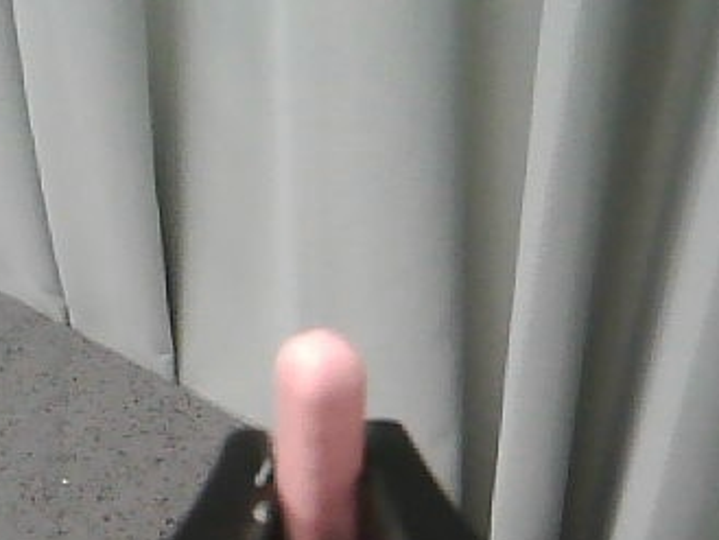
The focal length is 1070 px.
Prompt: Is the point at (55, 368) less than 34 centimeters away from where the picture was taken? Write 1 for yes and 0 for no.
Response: 0

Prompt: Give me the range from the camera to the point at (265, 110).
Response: approximately 54.7 centimeters

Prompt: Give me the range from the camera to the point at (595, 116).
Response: approximately 44.0 centimeters

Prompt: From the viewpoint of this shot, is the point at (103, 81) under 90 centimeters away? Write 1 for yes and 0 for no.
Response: 1

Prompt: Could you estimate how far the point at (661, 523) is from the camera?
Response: approximately 50.6 centimeters

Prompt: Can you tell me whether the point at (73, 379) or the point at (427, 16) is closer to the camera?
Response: the point at (427, 16)

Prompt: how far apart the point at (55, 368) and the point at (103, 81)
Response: approximately 19.3 centimeters

